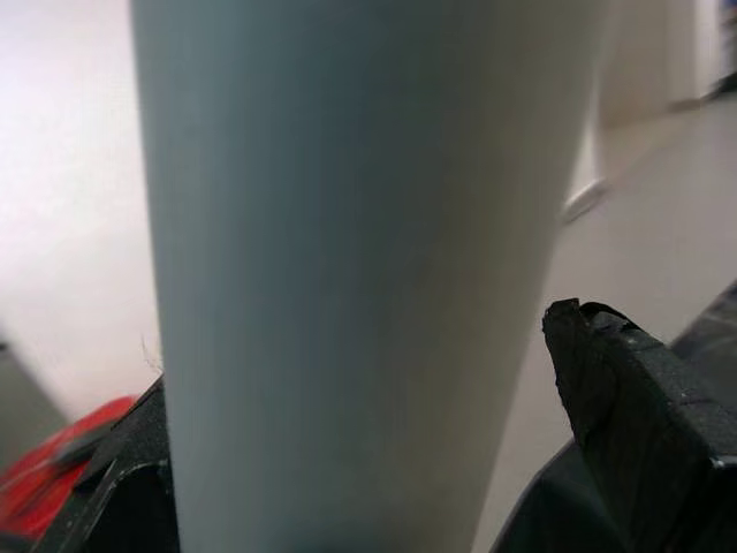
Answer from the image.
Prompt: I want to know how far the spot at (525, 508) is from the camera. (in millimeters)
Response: 250 millimeters

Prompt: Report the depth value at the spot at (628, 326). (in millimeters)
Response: 80 millimeters

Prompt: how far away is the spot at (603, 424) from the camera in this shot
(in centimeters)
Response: 7.6 centimeters

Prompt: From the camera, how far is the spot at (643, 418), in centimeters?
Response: 6.6 centimeters

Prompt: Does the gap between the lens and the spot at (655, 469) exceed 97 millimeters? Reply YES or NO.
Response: NO

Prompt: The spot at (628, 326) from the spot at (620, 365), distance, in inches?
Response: 0.4 inches

